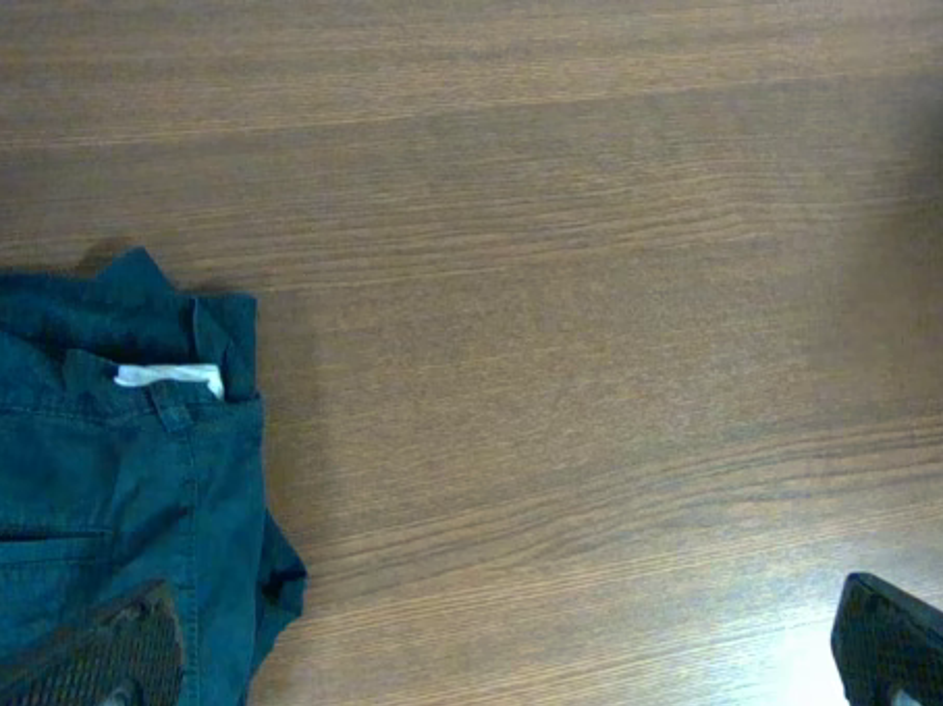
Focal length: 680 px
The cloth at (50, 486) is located three hundred eleven millimetres from the end effector's fingertips.
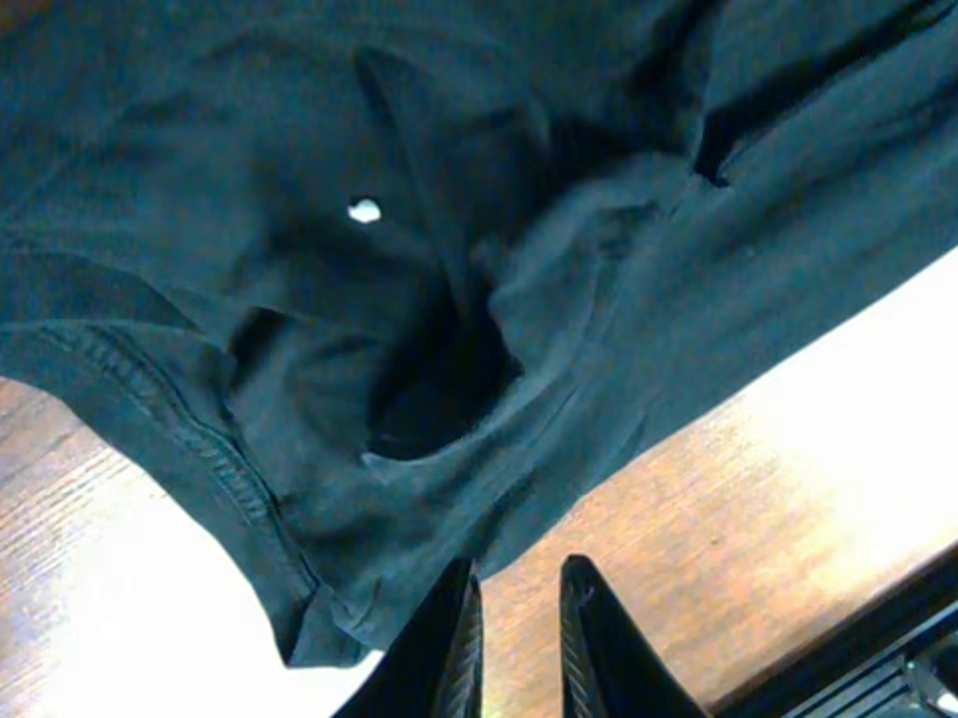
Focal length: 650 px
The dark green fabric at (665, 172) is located one hundred thirty-one millimetres from the end effector's fingertips.
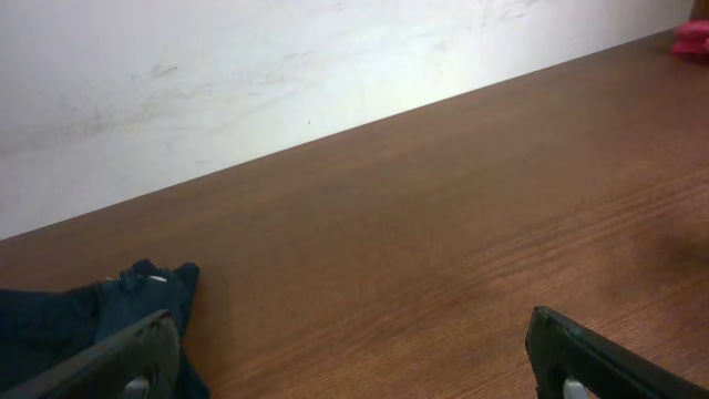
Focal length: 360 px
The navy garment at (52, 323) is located three hundred forty-seven millimetres from the end effector's fingertips.
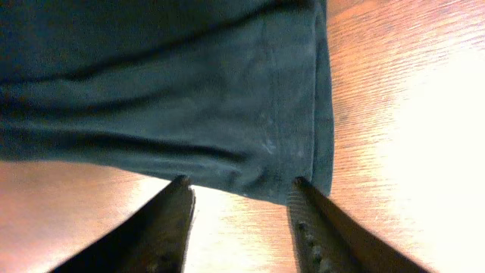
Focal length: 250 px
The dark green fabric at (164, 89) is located one hundred thirteen millimetres from the end effector's fingertips.
